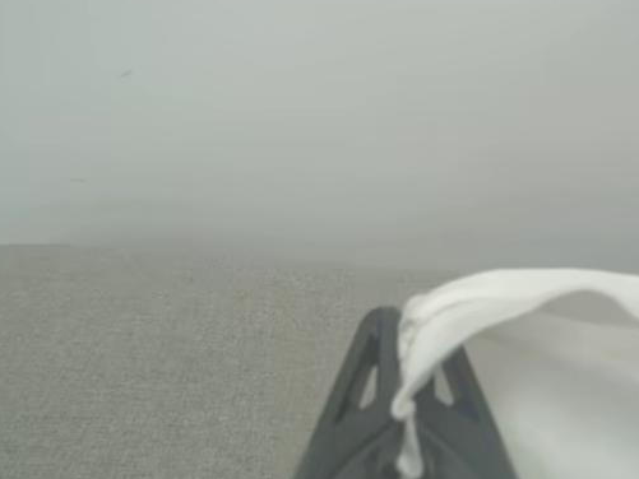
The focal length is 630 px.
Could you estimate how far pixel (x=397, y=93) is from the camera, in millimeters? 546 millimeters
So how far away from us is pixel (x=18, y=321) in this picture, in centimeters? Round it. 38 centimeters
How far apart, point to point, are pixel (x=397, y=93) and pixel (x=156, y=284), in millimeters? 263 millimeters
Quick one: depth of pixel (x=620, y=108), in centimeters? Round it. 51 centimeters
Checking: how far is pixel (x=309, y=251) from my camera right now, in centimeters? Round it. 65 centimeters
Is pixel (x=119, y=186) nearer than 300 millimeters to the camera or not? nope
